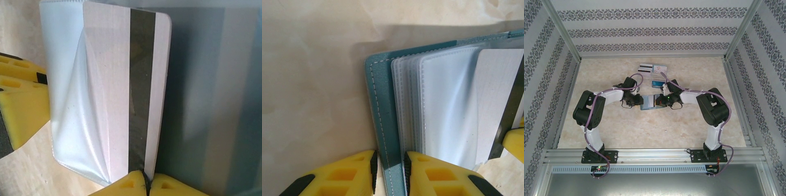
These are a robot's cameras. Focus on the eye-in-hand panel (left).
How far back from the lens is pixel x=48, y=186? Pixel x=48, y=186 sits about 9.1 in away.
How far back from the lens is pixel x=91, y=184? Pixel x=91, y=184 sits about 6.4 in away.
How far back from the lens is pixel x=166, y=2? Pixel x=166, y=2 sits about 3.0 in away.
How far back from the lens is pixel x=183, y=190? Pixel x=183, y=190 sits about 2.9 in away.
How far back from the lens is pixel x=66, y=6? Pixel x=66, y=6 sits about 4.5 in away.
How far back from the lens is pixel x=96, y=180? Pixel x=96, y=180 sits about 4.9 in away.
